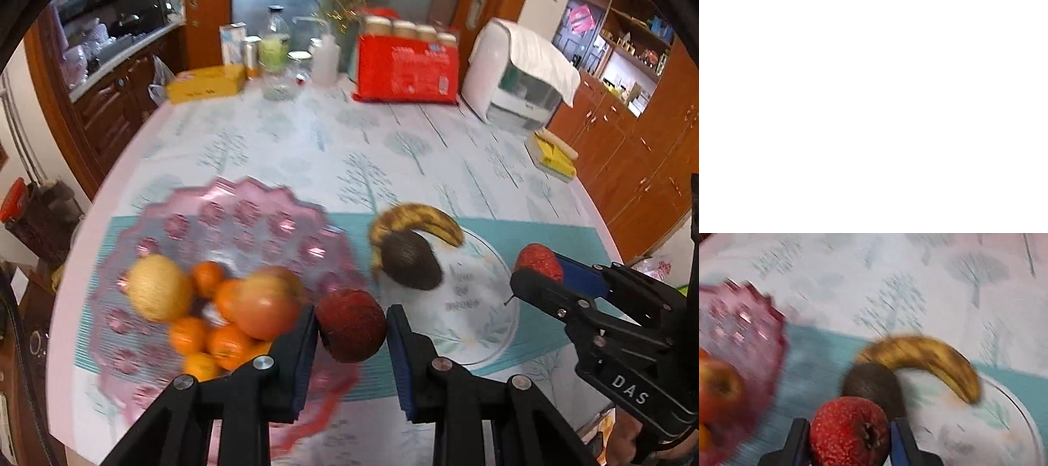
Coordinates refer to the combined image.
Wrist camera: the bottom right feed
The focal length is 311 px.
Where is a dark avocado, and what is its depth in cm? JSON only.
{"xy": [874, 388], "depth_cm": 26.2}
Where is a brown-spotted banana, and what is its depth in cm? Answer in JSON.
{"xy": [930, 360], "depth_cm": 30.1}
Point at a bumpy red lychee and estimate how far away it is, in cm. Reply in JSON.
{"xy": [849, 441], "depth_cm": 10.4}
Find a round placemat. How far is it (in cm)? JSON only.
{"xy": [1006, 444], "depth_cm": 25.4}
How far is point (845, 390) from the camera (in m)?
0.273
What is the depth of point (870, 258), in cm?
46.9
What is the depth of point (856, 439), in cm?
10.4
